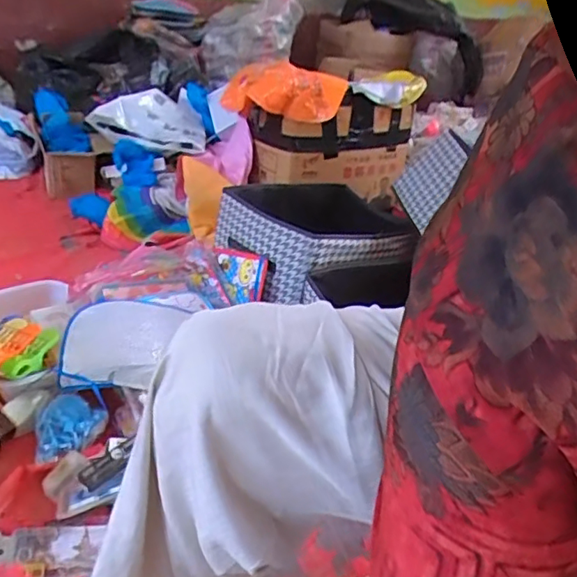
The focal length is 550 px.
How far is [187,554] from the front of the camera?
44.7 centimetres

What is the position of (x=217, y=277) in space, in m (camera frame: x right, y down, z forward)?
(-0.154, -0.025, 1.199)

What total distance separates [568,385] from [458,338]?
3.5cm

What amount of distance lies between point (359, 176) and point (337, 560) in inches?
43.22

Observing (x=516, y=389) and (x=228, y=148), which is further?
(x=228, y=148)

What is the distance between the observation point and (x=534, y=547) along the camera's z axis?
7.17 inches

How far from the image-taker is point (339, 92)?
144.6 centimetres

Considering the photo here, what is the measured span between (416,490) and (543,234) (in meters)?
0.10

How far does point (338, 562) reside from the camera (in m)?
0.74

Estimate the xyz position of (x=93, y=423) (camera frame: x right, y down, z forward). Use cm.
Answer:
(-30.0, 20.7, 85.2)

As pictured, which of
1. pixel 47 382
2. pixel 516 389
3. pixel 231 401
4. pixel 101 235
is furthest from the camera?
pixel 101 235

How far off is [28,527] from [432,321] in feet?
2.39

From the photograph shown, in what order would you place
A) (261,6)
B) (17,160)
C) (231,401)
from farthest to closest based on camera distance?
(261,6) → (17,160) → (231,401)

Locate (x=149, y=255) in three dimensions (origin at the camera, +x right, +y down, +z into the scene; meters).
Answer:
(-0.314, -0.075, 1.253)

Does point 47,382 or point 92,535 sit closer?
point 92,535

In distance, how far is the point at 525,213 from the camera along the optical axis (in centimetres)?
15.7

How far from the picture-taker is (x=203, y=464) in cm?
37.3

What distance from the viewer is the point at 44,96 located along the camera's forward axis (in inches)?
67.76

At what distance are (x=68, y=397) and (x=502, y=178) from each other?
838 millimetres

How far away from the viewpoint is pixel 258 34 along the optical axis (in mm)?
2548

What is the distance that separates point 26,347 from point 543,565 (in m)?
0.87

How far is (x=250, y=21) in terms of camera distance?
2.55 meters
